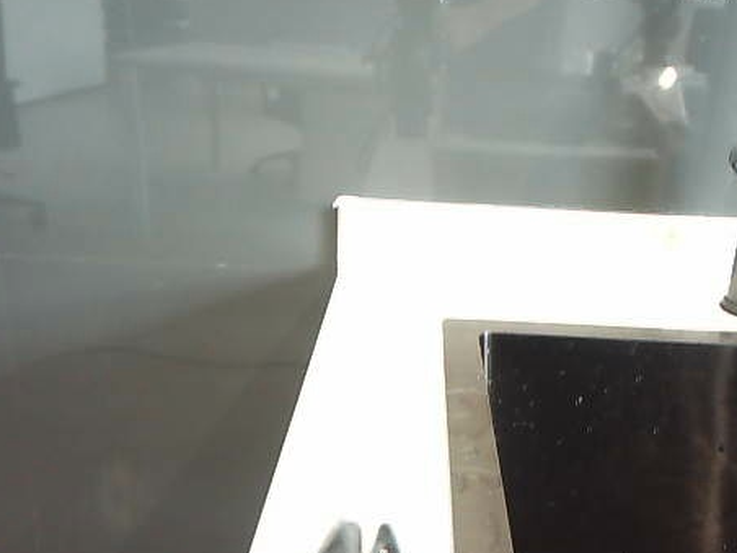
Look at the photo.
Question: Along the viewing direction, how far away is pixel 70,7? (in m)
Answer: 0.588

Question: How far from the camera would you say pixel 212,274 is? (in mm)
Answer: 659

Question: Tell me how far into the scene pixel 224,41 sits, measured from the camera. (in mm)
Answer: 591

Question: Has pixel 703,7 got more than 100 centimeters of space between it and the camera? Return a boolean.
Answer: false

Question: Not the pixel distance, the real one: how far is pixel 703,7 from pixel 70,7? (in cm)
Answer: 49.1

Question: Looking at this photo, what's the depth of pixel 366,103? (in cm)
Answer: 60.2

